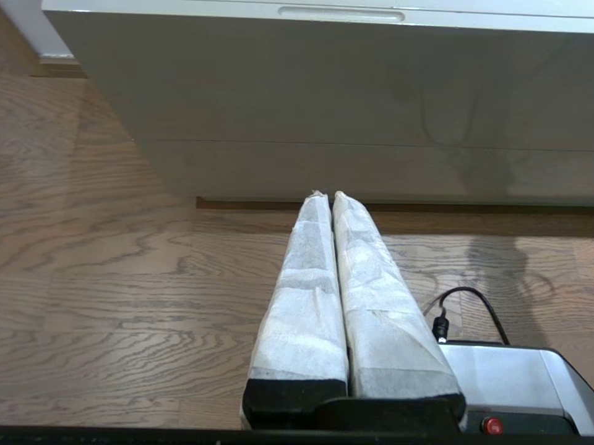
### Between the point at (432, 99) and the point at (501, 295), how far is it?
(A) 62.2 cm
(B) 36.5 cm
A

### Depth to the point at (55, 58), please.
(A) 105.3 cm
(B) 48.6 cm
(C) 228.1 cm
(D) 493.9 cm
A

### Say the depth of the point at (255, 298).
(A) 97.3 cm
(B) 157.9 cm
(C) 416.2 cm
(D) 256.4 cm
A

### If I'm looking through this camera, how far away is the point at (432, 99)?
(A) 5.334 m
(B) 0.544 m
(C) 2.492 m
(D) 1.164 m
B

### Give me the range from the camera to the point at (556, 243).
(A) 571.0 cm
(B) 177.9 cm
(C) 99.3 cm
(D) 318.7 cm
C

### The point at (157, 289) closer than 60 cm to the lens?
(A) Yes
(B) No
B

